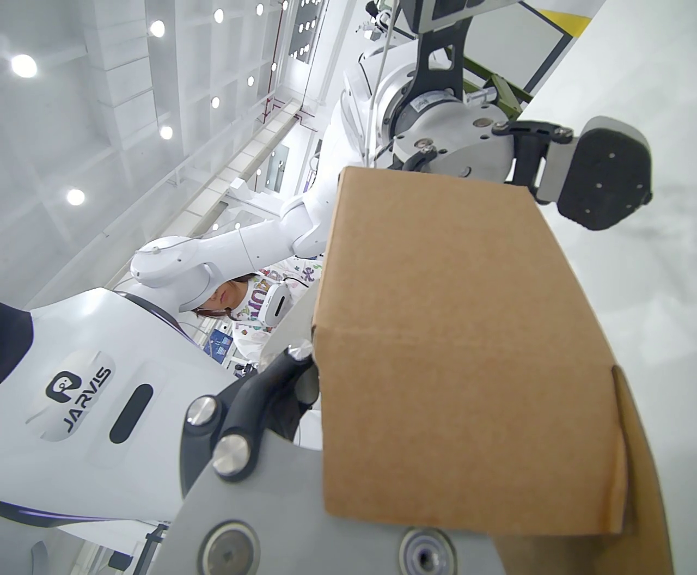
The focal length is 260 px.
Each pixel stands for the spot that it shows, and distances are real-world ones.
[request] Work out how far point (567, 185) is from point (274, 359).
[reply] 175 mm
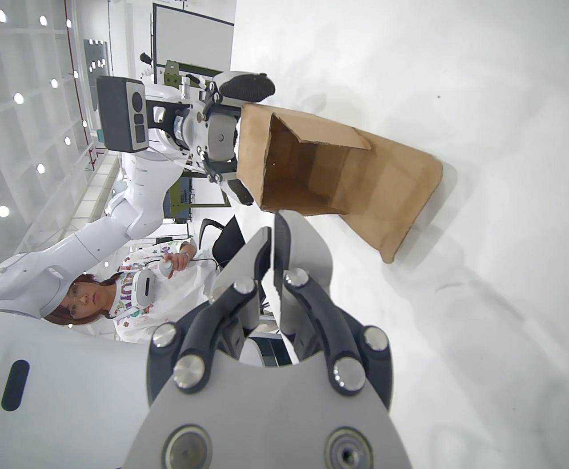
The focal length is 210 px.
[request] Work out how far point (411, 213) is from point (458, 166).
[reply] 38 mm
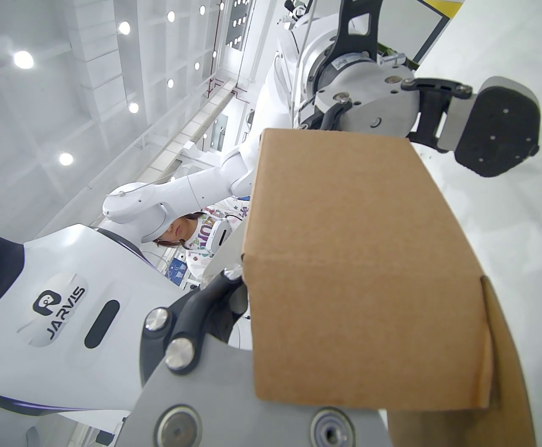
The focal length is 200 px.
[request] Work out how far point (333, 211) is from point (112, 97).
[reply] 5552 mm
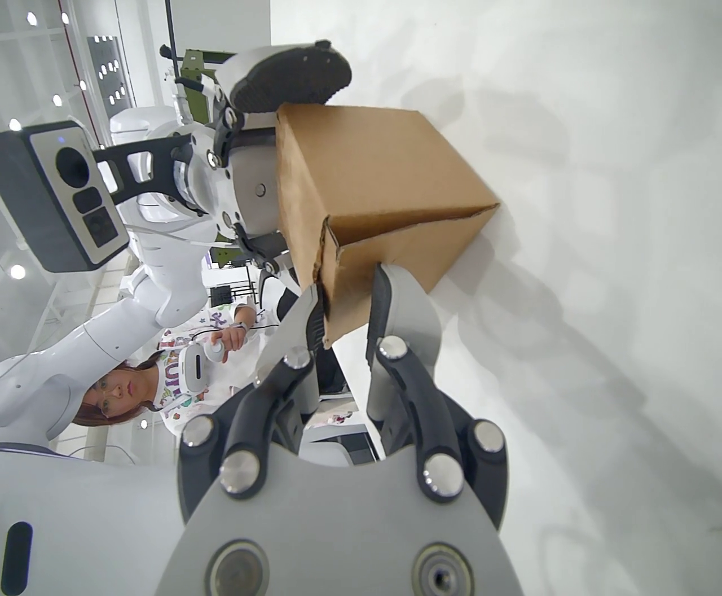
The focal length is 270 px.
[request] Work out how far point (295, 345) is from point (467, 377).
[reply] 116 mm
